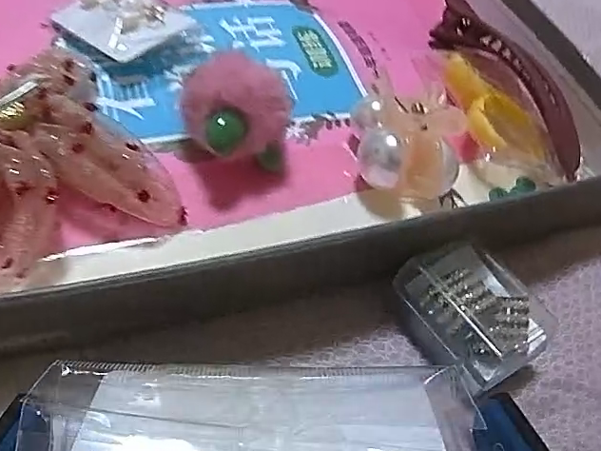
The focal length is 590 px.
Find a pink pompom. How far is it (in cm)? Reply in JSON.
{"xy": [230, 80], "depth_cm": 18.6}
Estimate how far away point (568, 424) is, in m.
0.163
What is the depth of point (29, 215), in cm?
16.0
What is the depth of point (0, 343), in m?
0.144
